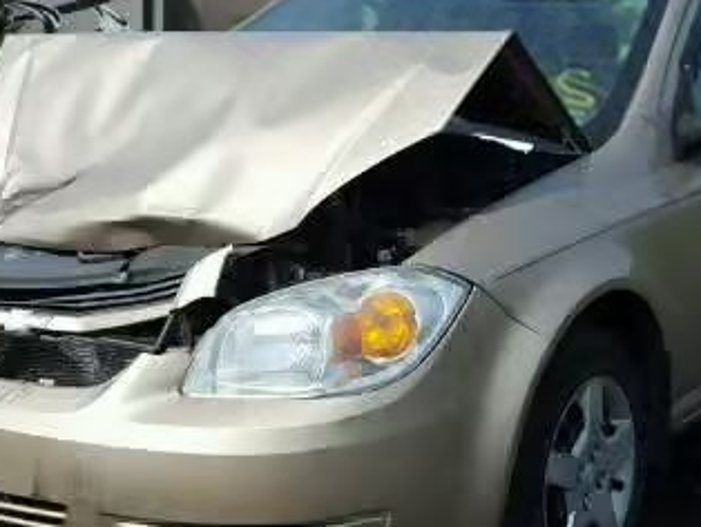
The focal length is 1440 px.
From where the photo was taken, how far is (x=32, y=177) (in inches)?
149

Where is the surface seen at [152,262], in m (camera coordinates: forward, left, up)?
(3.33, 0.46, 0.00)

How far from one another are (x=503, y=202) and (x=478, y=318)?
16.2 inches

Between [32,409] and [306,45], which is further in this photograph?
[306,45]

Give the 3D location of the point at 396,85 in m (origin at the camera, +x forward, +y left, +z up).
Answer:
(3.45, -0.11, 0.43)

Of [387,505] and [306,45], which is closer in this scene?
[387,505]

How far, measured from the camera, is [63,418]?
3004 mm

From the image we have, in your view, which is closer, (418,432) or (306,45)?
(418,432)

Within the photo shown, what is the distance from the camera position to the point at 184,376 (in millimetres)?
3032

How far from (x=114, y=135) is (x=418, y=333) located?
45.6 inches

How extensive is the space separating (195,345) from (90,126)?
993mm

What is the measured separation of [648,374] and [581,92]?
32.1 inches

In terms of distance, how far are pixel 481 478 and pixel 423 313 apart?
382mm

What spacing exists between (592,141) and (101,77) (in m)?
1.34

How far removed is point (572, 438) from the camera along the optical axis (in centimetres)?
350

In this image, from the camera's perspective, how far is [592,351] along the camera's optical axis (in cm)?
348

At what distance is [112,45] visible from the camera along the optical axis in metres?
3.97

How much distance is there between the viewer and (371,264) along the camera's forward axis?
3.25 metres

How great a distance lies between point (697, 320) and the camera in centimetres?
403

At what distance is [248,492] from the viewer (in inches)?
115

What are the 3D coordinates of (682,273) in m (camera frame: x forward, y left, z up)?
(3.91, -0.90, -0.03)
